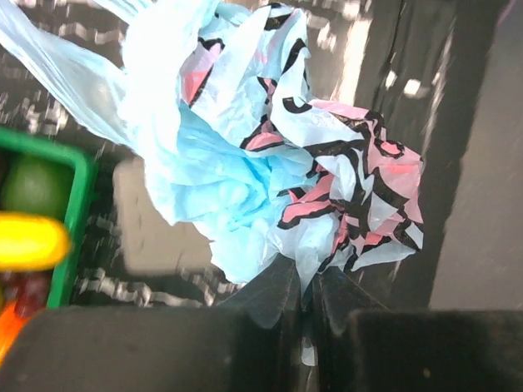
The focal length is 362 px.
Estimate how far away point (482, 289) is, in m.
0.486
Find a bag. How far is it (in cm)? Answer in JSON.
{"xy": [298, 166], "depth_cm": 12.4}
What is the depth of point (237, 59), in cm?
11.8
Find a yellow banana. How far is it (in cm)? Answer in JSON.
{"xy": [10, 241], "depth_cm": 30.6}
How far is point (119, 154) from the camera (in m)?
0.399
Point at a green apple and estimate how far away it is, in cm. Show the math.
Location: (36, 187)
Edges: (30, 213), (44, 159)
Size in pixels = sqrt((44 - 30)^2 + (213 - 159)^2) = 56 px
Real size ≈ 5.3 cm
Distance from the camera = focal length * real size / size in pixels = 362 * 5.3 / 56 = 34.3 cm
